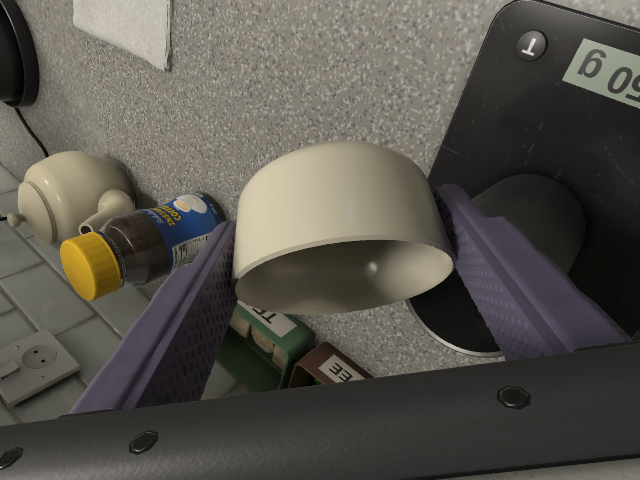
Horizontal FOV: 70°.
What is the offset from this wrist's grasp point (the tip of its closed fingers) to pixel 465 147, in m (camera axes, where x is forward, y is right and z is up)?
(0.114, 0.094, 0.060)

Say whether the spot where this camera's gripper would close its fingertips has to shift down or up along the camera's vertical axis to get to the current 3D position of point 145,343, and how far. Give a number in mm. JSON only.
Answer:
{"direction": "down", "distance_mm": 33}

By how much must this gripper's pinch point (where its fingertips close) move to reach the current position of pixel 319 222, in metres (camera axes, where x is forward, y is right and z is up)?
(-0.063, -0.009, 0.000)

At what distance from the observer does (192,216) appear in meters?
0.506

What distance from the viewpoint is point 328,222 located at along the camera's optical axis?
144 mm

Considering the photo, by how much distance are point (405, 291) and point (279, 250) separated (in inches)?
3.30

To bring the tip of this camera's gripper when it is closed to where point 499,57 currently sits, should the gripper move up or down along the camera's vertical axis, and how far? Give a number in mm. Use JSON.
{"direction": "up", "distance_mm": 110}

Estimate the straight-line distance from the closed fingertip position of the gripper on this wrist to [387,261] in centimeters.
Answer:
3.0

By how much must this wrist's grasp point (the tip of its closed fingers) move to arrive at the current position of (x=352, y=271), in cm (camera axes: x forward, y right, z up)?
(1.5, 0.7, -2.1)

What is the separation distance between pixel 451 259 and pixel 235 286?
0.263ft

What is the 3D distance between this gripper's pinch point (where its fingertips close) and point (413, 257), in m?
0.036

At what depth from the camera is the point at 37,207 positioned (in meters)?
0.567

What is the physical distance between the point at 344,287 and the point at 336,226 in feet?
0.274

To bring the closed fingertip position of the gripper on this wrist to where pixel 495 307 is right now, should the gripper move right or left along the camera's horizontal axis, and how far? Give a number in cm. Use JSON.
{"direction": "right", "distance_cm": 4.1}

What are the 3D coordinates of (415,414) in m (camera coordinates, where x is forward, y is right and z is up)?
(0.069, 0.014, -0.026)

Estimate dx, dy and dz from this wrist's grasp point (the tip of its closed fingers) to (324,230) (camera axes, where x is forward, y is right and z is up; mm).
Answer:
(-65, -7, -3)

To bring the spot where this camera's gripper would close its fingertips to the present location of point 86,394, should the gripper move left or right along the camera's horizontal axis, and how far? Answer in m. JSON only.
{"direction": "left", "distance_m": 0.063}

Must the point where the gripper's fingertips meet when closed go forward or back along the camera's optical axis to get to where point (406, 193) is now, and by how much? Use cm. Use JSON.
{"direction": "back", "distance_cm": 5.1}

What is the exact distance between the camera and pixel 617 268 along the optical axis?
288 millimetres

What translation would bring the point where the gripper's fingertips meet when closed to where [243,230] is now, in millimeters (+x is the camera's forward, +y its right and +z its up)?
(-43, -36, -2)
